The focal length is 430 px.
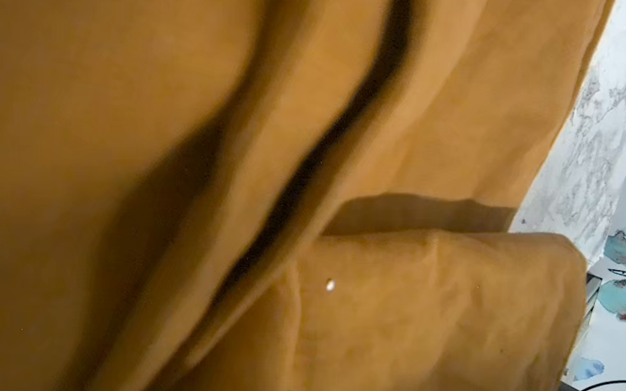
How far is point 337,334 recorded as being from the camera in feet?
0.39

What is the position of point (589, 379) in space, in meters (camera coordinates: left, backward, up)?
(-0.432, -0.762, -0.271)

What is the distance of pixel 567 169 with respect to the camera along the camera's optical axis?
37.6cm

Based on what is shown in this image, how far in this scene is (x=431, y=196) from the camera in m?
0.15

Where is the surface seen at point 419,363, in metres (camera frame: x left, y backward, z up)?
(-0.033, -0.149, -0.051)

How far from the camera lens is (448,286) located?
149 millimetres

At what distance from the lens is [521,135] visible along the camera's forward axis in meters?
0.18

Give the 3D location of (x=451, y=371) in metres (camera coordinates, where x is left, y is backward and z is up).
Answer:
(-0.048, -0.164, -0.058)

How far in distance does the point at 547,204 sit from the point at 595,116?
0.349 feet

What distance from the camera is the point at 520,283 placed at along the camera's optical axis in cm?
17.9

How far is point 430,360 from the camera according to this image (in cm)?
15.3

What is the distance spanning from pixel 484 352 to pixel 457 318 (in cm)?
2.8

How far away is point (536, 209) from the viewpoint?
0.34m

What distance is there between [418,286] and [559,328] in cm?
11.1

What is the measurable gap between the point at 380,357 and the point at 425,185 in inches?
2.11

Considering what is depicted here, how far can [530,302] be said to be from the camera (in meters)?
0.19

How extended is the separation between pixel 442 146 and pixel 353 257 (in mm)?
54
